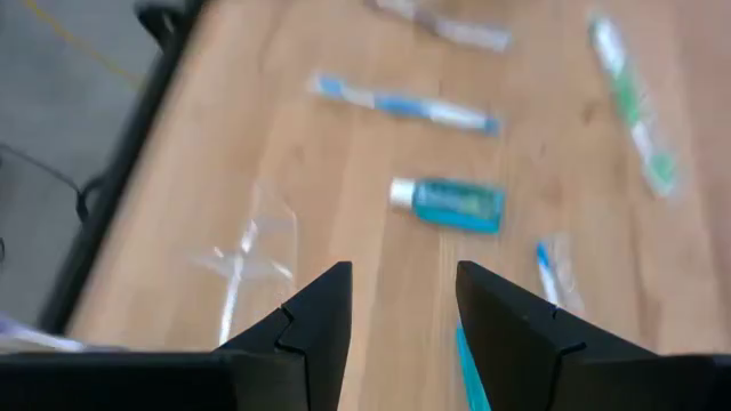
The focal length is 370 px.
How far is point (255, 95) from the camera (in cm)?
41.4
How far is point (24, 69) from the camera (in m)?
2.143
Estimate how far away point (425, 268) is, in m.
0.296
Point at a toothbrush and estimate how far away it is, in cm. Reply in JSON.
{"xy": [446, 113], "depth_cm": 34.1}
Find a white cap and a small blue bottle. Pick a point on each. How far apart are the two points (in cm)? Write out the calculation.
White cap: pixel (402, 184), depth ~ 30.9 cm
Small blue bottle: pixel (450, 203), depth ~ 29.5 cm
Gap across the image ~ 4.0 cm
Depth gap = 30.9 - 29.5 = 1.4 cm
Total distance = sqrt(gap across the image**2 + depth gap**2) = sqrt(4.0**2 + 1.4**2) = 4.2 cm
